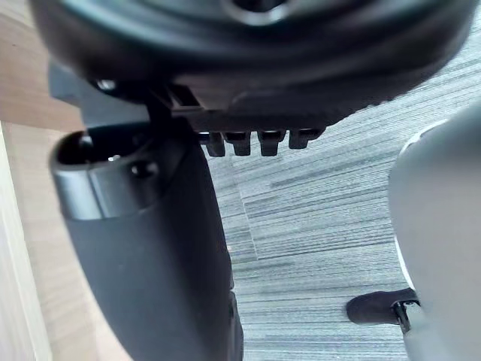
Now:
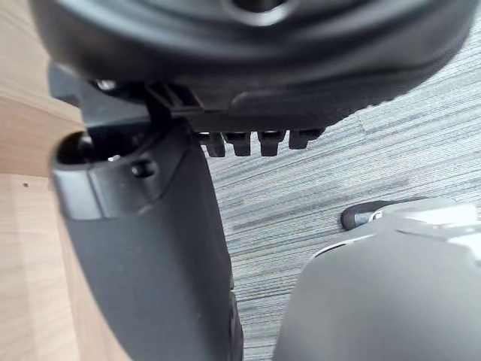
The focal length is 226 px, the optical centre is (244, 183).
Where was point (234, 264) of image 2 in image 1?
[271, 221]
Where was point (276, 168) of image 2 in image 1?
hidden
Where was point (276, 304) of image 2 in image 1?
[314, 260]
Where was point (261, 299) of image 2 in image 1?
[299, 255]
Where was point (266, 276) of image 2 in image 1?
[305, 233]
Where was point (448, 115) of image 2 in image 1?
out of view
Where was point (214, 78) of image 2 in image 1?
on the gripper
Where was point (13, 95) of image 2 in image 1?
hidden
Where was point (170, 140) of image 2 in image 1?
on the gripper
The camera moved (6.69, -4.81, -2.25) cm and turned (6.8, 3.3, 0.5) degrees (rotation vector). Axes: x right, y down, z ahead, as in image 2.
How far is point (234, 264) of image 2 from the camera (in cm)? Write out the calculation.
Match in image 1: (271, 221)
Lens distortion: small
Corrected for the turn = (271, 221) rotated by (-6.8, -3.3, -0.5) degrees = (259, 249)
Disparity in x = 259 - 234 = 25 px
Pixels from centre = 259 - 244 = 15 px
Depth = (focal length * move right - pixels from centre * move ahead) / disparity = (226 * 6.69 - 15 * (-2.25)) / 25 = (1511.94 - (-33.75)) / 25 = 1545.69 / 25 = 61.8 cm
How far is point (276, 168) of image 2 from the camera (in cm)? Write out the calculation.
Match in image 1: hidden, so can't triangulate
Depth: about 59.5 cm
